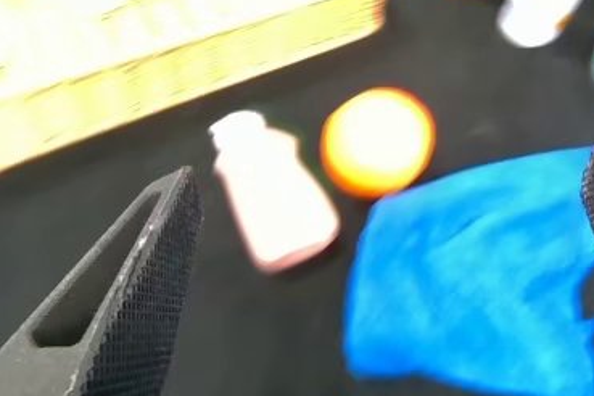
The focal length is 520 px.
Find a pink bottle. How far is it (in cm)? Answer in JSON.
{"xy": [288, 222], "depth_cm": 33.4}
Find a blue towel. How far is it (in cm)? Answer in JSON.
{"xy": [478, 253], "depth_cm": 33.6}
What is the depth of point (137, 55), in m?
0.33
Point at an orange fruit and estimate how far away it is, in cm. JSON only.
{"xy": [379, 129], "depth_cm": 35.0}
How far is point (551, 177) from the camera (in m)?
0.38
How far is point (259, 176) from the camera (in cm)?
34.8
